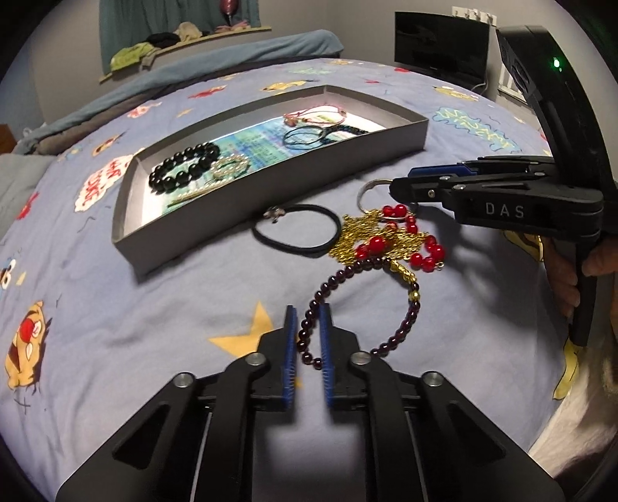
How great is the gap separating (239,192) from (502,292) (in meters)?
0.179

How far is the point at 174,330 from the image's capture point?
0.111 m

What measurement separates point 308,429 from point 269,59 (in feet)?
4.170

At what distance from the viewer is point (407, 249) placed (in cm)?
13.2

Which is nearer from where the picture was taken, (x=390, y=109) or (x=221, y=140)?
(x=390, y=109)

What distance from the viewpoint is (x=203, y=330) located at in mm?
112

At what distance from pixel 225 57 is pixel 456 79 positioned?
4.291 ft

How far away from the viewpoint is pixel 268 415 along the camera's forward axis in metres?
0.088

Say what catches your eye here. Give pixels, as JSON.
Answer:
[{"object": "gold chain", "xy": [364, 237]}, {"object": "dark garnet bead bracelet", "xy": [359, 309]}]

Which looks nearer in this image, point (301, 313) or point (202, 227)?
point (301, 313)

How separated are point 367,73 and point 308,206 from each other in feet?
2.233

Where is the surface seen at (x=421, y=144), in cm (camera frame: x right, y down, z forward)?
(11.6, -11.3, 20.6)

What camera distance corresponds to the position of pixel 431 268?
0.403 ft

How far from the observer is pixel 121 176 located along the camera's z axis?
0.251m

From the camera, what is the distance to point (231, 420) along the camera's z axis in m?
0.050

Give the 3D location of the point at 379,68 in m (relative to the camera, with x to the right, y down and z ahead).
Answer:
(0.258, -0.684, 0.647)

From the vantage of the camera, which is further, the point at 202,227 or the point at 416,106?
the point at 416,106

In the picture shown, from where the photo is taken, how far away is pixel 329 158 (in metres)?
0.162
